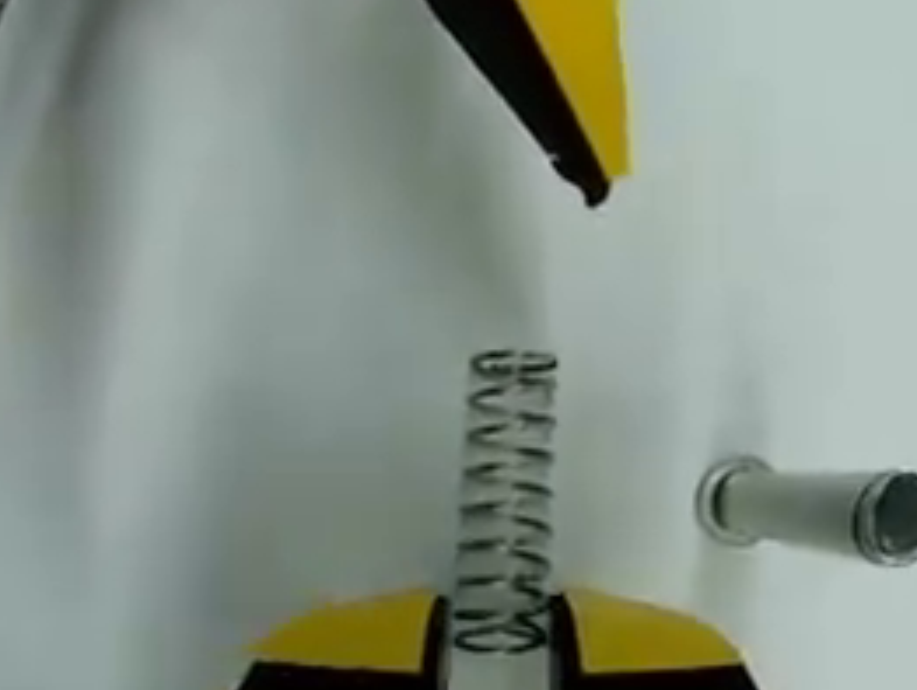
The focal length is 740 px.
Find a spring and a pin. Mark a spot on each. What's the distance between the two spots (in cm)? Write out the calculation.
Spring: at (512, 464), depth ≈ 12.2 cm
Pin: at (827, 509), depth ≈ 7.9 cm
Gap across the image ≈ 3.6 cm
Depth gap = 12.2 - 7.9 = 4.3 cm
Total distance = sqrt(gap across the image^2 + depth gap^2) = sqrt(3.6^2 + 4.3^2) = 5.6 cm
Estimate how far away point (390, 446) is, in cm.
12.9
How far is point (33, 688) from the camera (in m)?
0.116
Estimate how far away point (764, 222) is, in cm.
14.0
